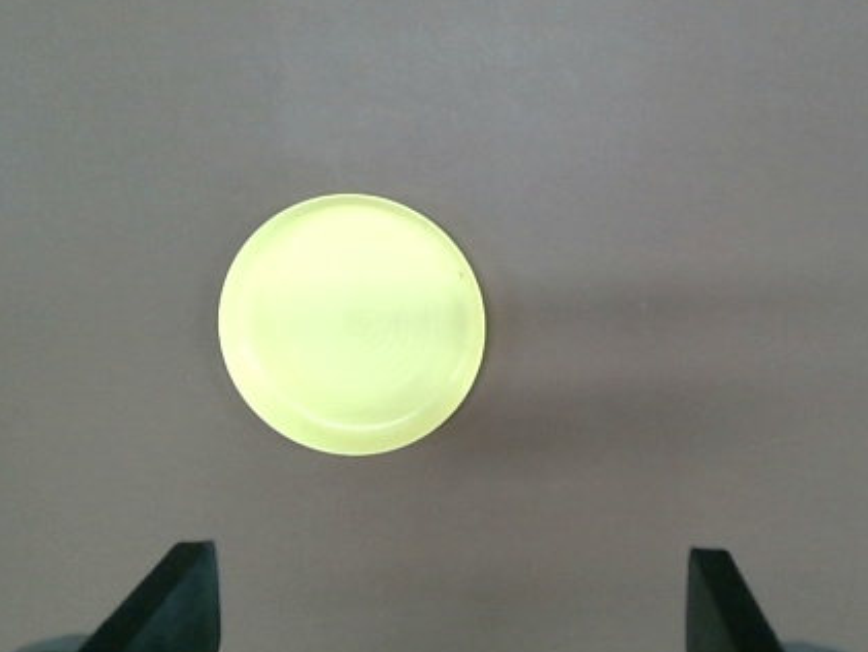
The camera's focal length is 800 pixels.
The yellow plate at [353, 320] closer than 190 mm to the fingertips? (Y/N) N
